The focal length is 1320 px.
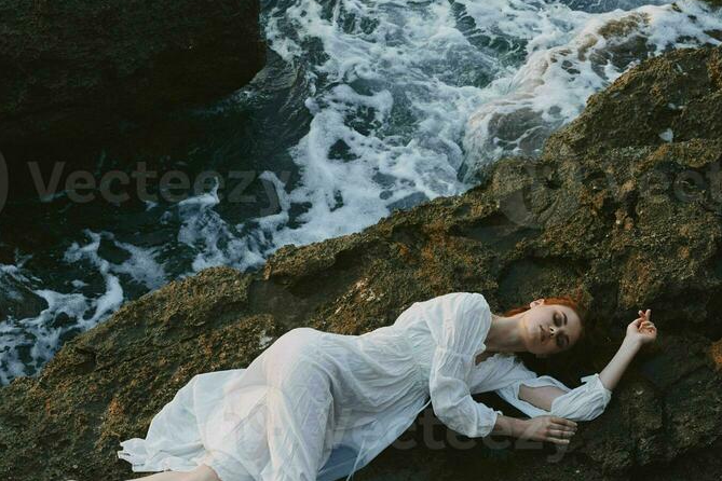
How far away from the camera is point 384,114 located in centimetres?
927

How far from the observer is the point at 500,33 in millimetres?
9898

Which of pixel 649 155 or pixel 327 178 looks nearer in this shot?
pixel 649 155

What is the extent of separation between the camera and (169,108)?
8868 mm

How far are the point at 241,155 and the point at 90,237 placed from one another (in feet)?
3.94

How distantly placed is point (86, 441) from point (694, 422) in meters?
2.69

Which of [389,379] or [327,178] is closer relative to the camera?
[389,379]

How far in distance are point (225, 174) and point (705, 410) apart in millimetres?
3954

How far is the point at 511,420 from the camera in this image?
18.8ft

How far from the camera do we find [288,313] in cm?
641

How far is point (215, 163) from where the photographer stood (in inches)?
348

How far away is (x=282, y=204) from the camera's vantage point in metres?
8.63

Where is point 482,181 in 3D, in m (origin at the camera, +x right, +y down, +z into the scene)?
(0.72, -0.35, 7.81)

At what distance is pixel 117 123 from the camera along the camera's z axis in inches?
337

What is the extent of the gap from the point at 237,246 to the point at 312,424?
2.93 m

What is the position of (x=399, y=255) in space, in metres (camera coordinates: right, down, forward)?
(0.19, 0.07, 6.53)

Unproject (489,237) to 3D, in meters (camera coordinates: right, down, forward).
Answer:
(0.64, -0.01, 6.62)

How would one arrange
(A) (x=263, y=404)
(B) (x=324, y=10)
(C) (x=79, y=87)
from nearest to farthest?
(A) (x=263, y=404) → (C) (x=79, y=87) → (B) (x=324, y=10)

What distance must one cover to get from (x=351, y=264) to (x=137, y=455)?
1490 mm

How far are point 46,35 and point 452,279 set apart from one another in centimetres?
308

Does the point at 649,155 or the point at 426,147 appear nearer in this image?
the point at 649,155

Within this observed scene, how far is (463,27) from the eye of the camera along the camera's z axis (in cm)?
998

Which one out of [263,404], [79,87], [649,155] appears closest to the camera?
[263,404]
